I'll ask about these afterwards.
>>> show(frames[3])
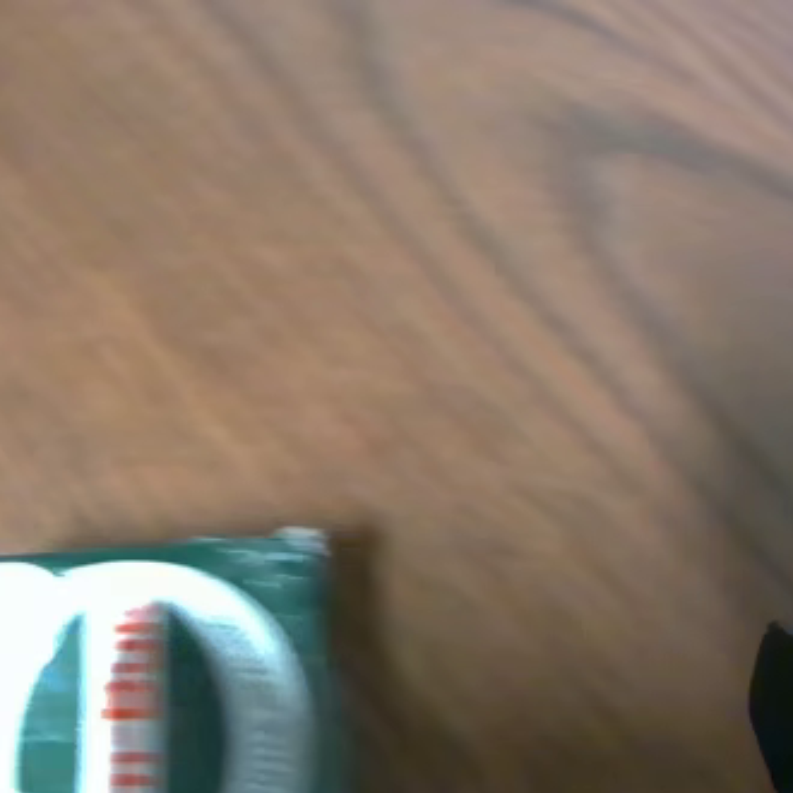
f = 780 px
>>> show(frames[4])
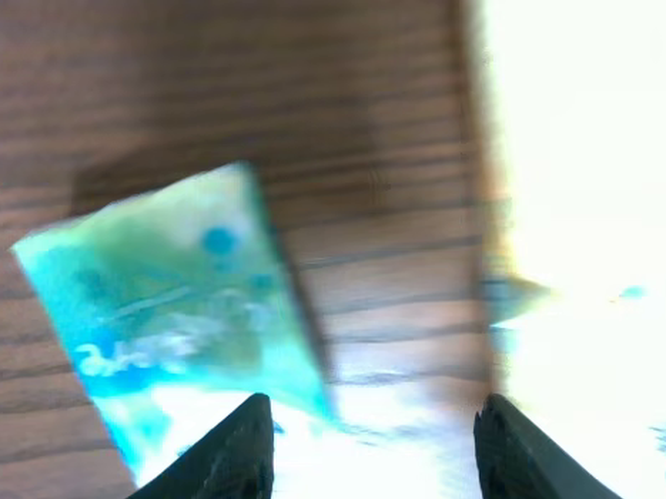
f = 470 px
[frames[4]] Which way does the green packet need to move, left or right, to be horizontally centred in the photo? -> Right.
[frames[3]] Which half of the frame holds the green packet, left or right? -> Left.
